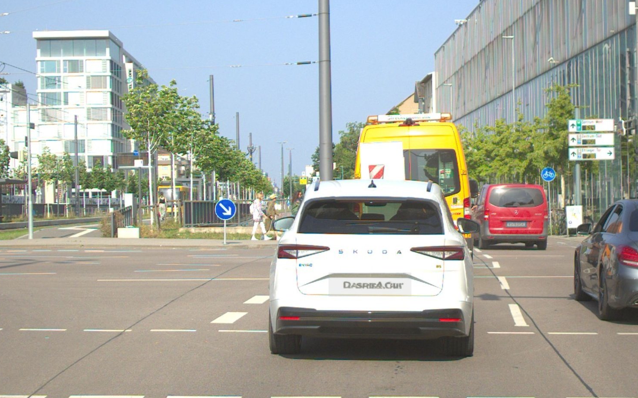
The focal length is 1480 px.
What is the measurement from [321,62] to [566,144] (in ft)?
60.3

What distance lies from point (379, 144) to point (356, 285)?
11198 millimetres

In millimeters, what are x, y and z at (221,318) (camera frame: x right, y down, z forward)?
(-1144, 1382, 17274)

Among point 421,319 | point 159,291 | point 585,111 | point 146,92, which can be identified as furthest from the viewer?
point 585,111

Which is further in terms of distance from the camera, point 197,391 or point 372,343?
point 372,343

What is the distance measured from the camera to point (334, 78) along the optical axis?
1909 inches

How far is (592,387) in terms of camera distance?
1150 centimetres

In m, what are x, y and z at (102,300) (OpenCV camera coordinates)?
(-2.92, 1.36, 19.89)

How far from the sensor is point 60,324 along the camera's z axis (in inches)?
645

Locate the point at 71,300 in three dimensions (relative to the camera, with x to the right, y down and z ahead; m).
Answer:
(-3.32, 1.36, 19.90)

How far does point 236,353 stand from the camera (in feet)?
44.8

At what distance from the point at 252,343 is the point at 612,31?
62.1 metres

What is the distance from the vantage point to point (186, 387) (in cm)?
1138

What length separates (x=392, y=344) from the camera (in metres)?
12.1

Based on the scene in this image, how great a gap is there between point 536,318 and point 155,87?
38322mm

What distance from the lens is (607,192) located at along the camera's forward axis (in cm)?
7635

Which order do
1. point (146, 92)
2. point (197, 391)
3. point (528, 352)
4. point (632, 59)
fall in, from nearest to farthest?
point (197, 391), point (528, 352), point (146, 92), point (632, 59)

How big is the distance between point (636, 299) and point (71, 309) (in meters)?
6.84

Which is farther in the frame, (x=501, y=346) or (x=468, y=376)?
(x=501, y=346)

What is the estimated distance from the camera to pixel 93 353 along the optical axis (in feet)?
44.6

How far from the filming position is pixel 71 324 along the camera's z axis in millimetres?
16267

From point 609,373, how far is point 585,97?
53094 millimetres
